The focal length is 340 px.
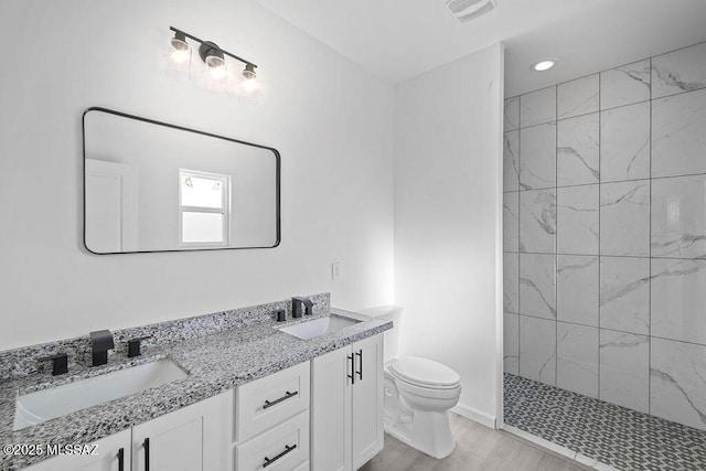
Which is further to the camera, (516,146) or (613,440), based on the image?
(516,146)

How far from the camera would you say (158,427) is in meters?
1.02

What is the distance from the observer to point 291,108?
208cm

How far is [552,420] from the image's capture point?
7.72 feet

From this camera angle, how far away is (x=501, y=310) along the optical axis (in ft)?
7.52

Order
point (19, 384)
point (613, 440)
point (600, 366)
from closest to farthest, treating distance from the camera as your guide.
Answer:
point (19, 384)
point (613, 440)
point (600, 366)

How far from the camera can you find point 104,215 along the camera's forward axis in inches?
54.1

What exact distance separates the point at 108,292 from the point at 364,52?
2.11 m

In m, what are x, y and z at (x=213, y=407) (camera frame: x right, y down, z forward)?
(-0.47, 0.58, 1.15)

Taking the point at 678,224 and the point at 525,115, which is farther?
the point at 525,115

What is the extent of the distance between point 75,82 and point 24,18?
0.23 m

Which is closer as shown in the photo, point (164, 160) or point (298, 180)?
point (164, 160)

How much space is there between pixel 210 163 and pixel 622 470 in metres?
2.72

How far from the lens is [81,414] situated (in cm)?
94

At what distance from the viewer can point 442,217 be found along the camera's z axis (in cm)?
256

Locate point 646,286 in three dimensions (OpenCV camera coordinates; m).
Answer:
(2.09, 0.36, 2.42)

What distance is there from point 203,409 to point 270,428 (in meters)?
0.33

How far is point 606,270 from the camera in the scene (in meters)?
2.60

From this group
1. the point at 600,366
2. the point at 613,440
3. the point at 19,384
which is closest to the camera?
the point at 19,384

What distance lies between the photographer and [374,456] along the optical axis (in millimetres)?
1914

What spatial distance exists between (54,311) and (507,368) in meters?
3.31

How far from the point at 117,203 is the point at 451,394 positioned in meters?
1.94

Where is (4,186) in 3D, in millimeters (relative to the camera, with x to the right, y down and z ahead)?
(-1194, -166, 1168)
